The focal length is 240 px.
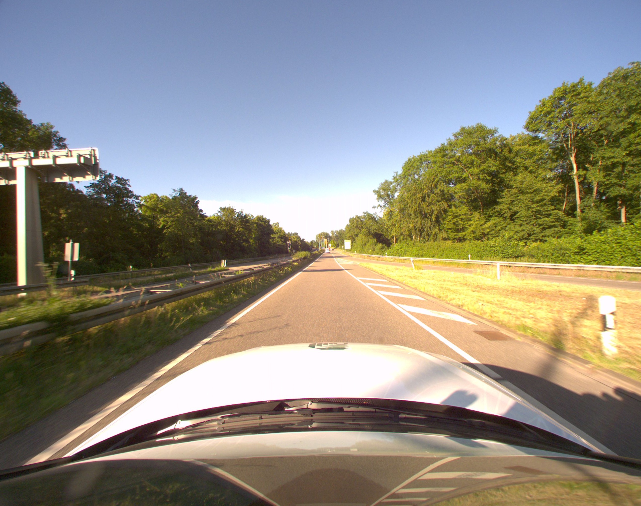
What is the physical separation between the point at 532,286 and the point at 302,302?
37.3 ft

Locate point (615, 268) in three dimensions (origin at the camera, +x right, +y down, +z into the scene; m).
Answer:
(17.42, 1.03, 14.40)

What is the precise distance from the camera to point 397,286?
34.1 ft

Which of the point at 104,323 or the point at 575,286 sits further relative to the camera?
the point at 575,286

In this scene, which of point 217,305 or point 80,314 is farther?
point 217,305

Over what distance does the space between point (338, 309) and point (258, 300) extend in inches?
117

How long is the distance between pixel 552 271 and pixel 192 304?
2233cm

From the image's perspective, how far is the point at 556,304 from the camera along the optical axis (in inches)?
327

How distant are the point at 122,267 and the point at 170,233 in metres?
18.6

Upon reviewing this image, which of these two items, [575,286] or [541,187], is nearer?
[575,286]

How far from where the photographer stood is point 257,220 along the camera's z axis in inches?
2807

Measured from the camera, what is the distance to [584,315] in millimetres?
6258

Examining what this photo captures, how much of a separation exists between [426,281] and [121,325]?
11.5 metres

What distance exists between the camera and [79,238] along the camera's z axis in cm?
2519

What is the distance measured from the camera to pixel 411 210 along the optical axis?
39906mm

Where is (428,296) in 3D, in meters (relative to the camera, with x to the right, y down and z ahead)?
(3.42, 1.48, 7.94)

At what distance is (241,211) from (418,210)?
152 feet

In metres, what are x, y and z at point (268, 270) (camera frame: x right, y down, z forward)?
(-3.52, 1.19, 14.97)

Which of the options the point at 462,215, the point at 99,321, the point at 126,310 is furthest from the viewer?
the point at 462,215

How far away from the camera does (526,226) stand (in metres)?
31.5

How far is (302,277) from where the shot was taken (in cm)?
1493

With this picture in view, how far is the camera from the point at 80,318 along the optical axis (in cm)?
364

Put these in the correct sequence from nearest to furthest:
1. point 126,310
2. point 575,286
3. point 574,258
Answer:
point 126,310, point 575,286, point 574,258
